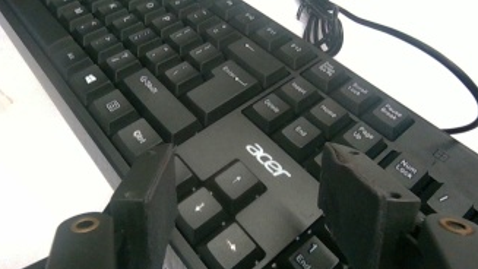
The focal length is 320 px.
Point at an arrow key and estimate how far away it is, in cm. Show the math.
Pixel: (218, 209)
Edges: (181, 228), (217, 201)
Span in pixels = √((217 - 181)² + (228 - 201)²) = 45 px
True span ≈ 1.6 cm
Depth = focal length · true span / span in pixels = 320 · 1.6 / 45 = 11.4 cm
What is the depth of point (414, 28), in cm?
22.9
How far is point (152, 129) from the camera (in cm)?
14.3
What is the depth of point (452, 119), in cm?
17.8
